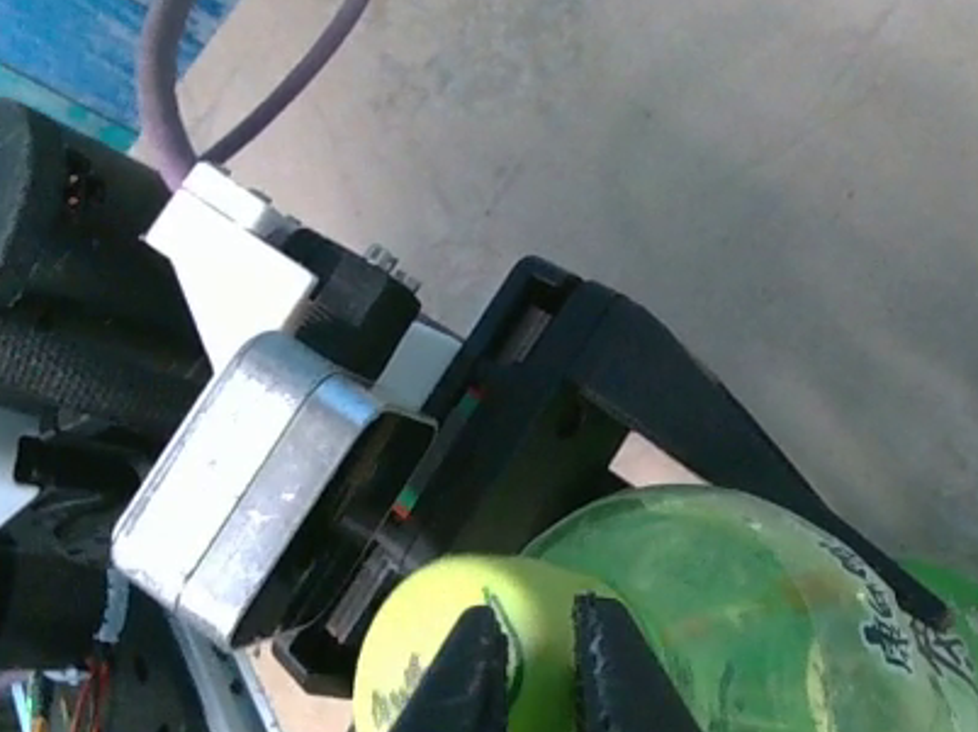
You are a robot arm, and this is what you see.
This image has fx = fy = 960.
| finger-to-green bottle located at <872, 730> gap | 5.5 centimetres |
